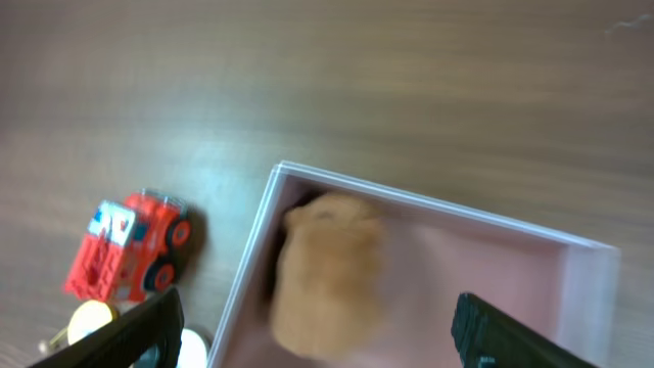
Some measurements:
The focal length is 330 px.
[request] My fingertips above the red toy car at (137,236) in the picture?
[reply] no
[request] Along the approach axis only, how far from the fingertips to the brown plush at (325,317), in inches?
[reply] 2.6
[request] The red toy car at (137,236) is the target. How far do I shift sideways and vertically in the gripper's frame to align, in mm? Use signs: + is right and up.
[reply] (-147, -74)
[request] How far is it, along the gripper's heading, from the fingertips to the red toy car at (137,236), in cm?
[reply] 14.4
